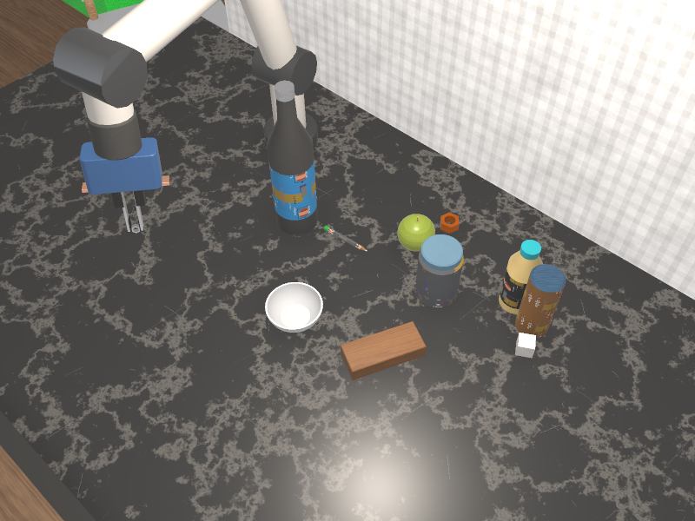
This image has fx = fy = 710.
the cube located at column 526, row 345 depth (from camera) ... 111 cm
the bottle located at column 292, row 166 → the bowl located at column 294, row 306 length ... 23 cm
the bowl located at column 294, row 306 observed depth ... 118 cm
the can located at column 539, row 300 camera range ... 106 cm
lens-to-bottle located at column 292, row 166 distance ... 115 cm
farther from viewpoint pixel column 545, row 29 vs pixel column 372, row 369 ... pixel column 545, row 29
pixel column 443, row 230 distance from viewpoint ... 129 cm
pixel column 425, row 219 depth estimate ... 123 cm
